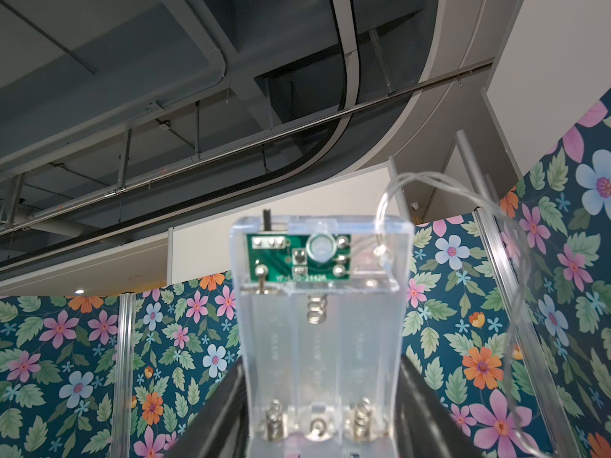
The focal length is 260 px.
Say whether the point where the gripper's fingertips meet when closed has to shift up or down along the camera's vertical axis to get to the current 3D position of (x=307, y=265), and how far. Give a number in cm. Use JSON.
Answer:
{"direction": "up", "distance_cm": 3.9}

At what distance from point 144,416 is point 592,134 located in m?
1.24

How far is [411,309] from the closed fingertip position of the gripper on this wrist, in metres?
0.66

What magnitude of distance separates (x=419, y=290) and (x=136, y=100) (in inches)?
91.59

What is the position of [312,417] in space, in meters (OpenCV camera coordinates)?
(0.003, 0.056, 0.083)

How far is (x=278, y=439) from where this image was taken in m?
0.08

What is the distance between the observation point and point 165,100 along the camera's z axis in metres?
2.05

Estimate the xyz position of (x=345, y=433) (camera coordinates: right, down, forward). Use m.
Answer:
(0.013, 0.061, 0.083)

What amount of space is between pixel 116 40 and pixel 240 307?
8.882 ft

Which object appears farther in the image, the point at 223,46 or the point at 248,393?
the point at 223,46

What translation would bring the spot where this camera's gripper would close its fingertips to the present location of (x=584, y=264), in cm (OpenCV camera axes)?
(41.5, 0.2, 27.2)

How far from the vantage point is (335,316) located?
0.07 m

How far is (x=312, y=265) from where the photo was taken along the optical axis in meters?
0.07

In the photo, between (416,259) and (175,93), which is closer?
(416,259)

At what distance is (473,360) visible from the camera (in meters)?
0.61

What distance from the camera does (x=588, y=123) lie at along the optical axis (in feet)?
1.02

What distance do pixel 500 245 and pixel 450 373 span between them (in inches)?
12.68

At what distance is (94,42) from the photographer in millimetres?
1959

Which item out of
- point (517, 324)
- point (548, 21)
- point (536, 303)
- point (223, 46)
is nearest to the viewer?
point (548, 21)

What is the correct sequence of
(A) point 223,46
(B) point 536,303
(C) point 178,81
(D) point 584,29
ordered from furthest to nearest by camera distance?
1. (C) point 178,81
2. (A) point 223,46
3. (B) point 536,303
4. (D) point 584,29

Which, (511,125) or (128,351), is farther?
(128,351)

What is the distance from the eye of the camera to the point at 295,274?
0.07 meters

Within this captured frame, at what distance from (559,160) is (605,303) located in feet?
0.66

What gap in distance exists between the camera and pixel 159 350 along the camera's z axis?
0.89m

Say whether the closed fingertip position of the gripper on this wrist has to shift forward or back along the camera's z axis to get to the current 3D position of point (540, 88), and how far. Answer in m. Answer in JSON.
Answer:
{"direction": "forward", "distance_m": 0.358}

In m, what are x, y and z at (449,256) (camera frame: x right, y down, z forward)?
(0.389, 0.068, 0.679)

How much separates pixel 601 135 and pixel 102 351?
1.27 metres
